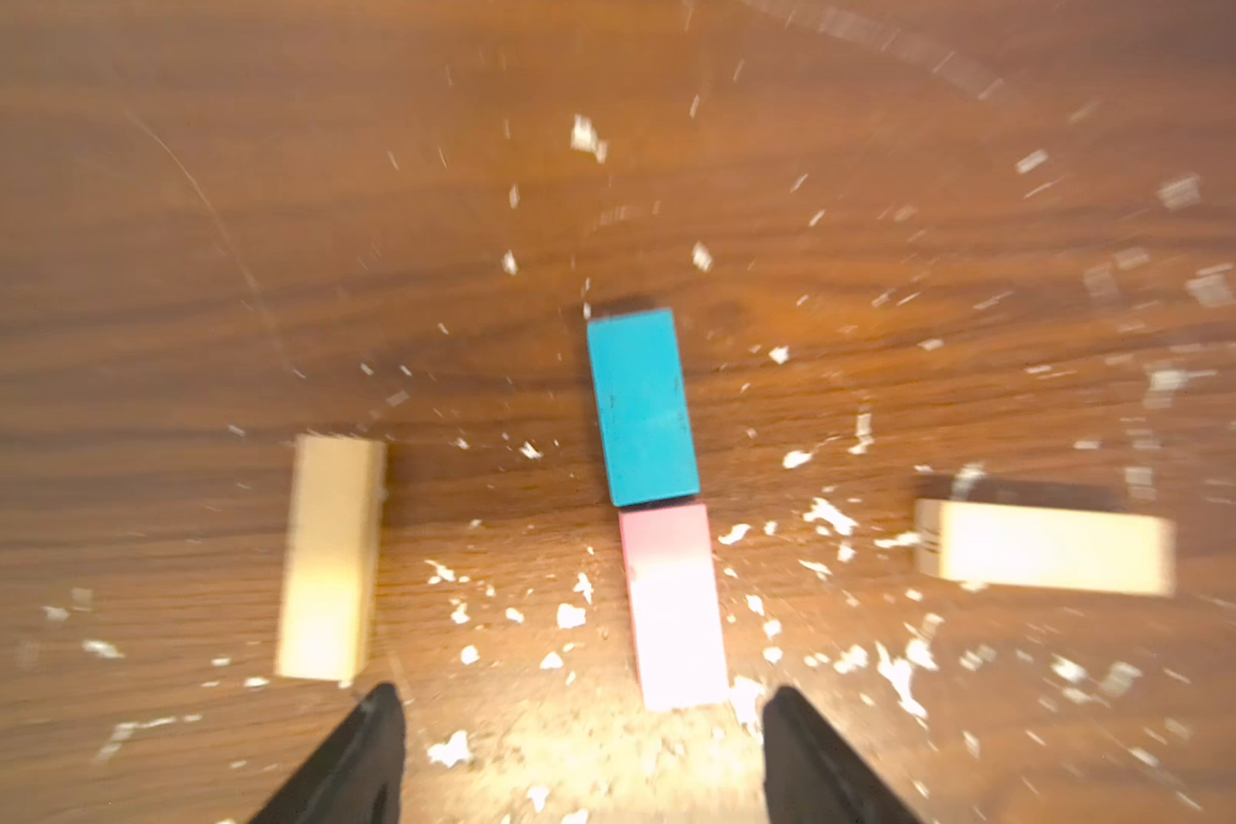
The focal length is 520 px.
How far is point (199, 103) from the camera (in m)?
0.192
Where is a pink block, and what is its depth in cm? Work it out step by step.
Position in the image: (665, 535)
Endpoints: (631, 612), (717, 602)
Span in pixels = sqrt((717 - 631)^2 + (612 - 602)^2) = 87 px
Actual span ≈ 2.8 cm
Distance = focal length * actual span / span in pixels = 520 * 2.8 / 87 = 16.7 cm
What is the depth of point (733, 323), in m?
0.189
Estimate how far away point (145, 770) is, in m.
0.178
